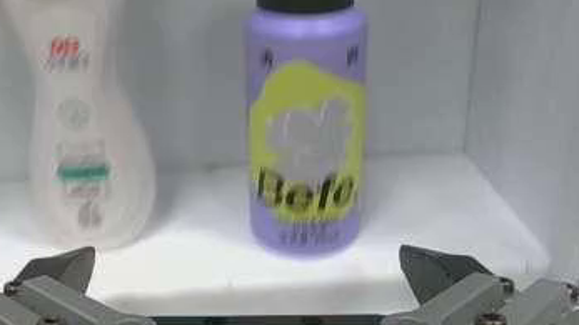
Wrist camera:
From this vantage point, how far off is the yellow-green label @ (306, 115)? 0.231 m.
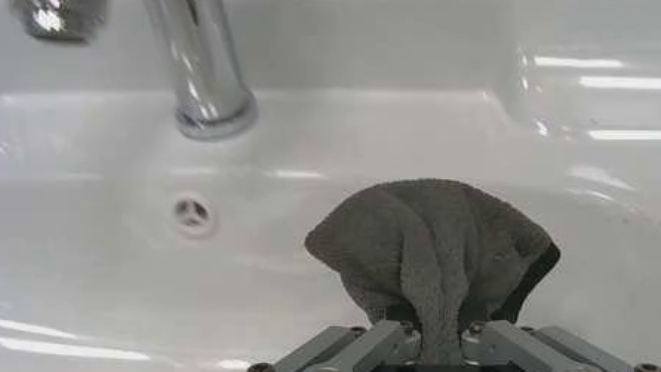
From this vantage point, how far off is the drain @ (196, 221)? 0.331 m.
